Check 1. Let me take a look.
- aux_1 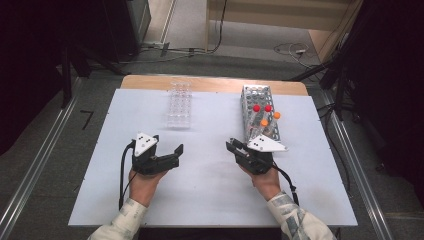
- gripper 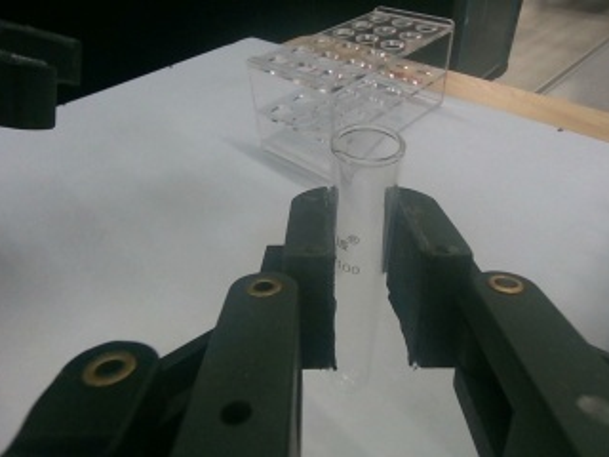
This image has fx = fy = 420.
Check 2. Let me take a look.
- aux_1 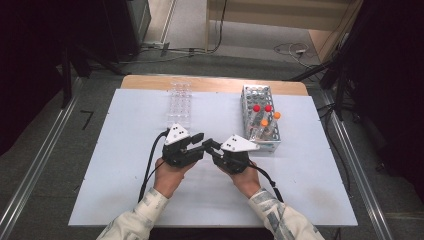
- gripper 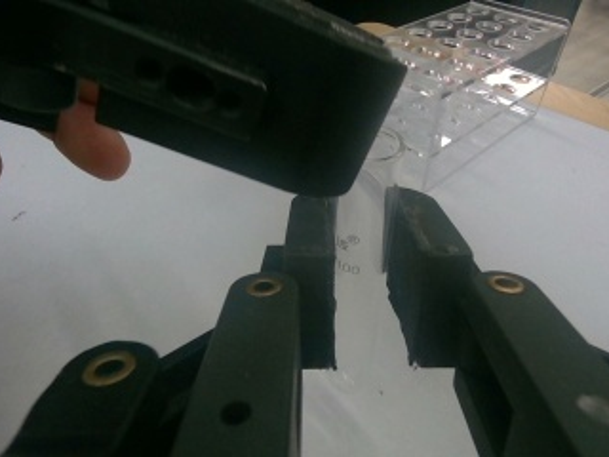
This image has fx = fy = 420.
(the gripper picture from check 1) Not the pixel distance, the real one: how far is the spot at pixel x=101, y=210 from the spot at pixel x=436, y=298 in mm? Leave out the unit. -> 277
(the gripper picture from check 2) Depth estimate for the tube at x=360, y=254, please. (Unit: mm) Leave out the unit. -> 87
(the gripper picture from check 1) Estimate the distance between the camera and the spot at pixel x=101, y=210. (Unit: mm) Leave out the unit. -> 297
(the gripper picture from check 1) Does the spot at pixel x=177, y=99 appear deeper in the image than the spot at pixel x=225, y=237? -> yes
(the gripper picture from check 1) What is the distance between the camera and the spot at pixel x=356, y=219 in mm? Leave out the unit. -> 93
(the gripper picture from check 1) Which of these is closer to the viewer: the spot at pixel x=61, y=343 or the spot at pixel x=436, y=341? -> spot at pixel x=436, y=341
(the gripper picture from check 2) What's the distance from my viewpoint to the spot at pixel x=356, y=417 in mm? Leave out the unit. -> 163
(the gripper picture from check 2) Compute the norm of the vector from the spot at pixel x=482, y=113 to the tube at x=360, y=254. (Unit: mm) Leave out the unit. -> 250
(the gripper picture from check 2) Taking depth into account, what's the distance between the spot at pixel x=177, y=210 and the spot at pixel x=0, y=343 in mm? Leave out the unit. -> 107
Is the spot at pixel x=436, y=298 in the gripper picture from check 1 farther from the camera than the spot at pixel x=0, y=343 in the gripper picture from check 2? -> no
